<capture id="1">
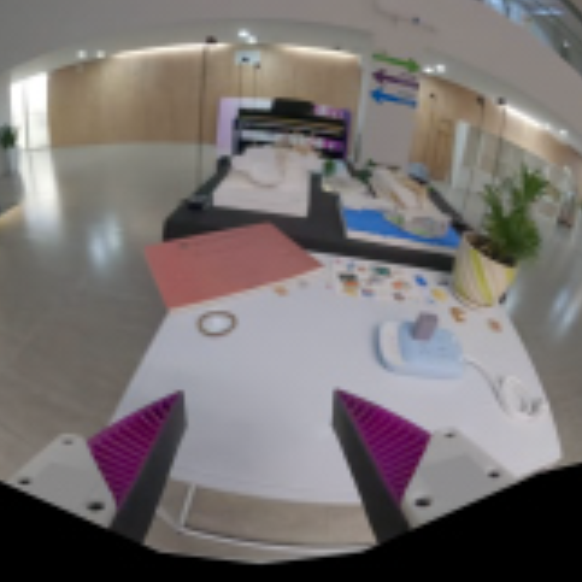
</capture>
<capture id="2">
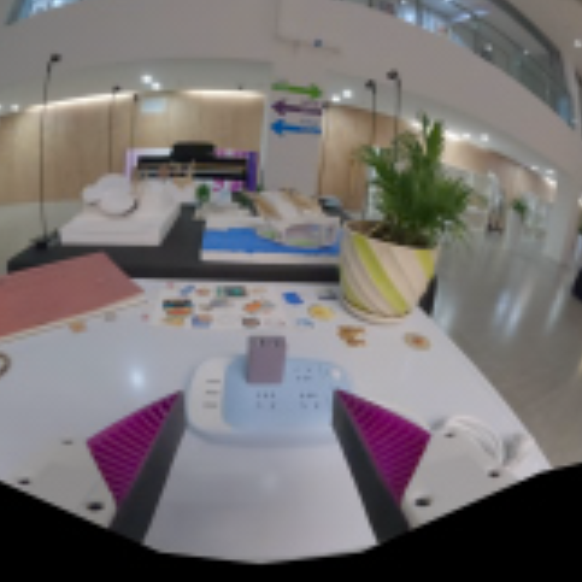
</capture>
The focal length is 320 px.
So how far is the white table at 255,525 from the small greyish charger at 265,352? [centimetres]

The distance is about 17 cm.

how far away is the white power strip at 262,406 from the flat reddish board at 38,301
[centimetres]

Somewhere around 44 cm.

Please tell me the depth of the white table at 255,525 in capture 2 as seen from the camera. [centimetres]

20 cm or so.

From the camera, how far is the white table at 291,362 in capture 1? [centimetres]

I'd estimate 52 cm.

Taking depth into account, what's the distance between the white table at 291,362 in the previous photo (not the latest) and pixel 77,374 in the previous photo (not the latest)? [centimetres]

Just about 129 cm.

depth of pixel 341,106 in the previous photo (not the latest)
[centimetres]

It's about 478 cm away.

